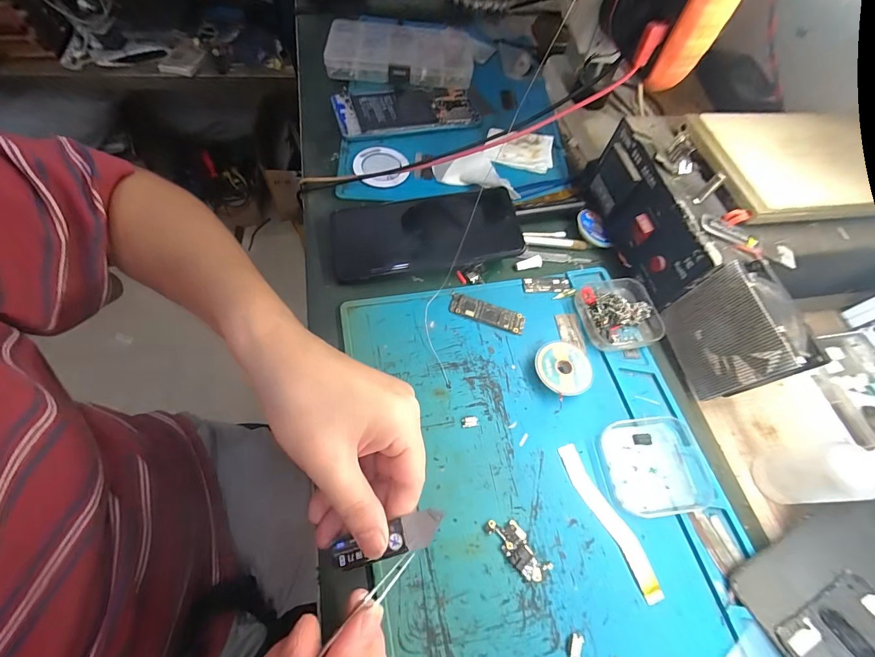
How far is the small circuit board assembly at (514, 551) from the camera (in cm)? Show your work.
Opposite edges: (490, 519), (542, 581)
Real size ~ 5.2 cm
Apparent size = sqrt((542 - 490)**2 + (581 - 519)**2) = 81 px
Focal length ~ 370 px
Distance from the camera = focal length * real size / apparent size = 370 * 5.2 / 81 = 23.8 cm
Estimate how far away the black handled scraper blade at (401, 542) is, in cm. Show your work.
Opposite edges: (331, 557), (442, 518)
Real size ~ 6.7 cm
Apparent size = sqrt((442 - 331)**2 + (557 - 518)**2) = 118 px
Distance from the camera = focal length * real size / apparent size = 370 * 6.7 / 118 = 21.0 cm
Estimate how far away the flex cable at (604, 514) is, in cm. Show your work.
Opposite edges: (563, 445), (661, 601)
Real size ~ 12.5 cm
Apparent size = sqrt((661 - 563)**2 + (601 - 445)**2) = 184 px
Distance from the camera = focal length * real size / apparent size = 370 * 12.5 / 184 = 25.1 cm
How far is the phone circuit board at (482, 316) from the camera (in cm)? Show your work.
Opposite edges: (450, 300), (523, 326)
Real size ~ 6.6 cm
Apparent size = sqrt((523 - 450)**2 + (326 - 300)**2) = 77 px
Distance from the camera = focal length * real size / apparent size = 370 * 6.6 / 77 = 31.7 cm
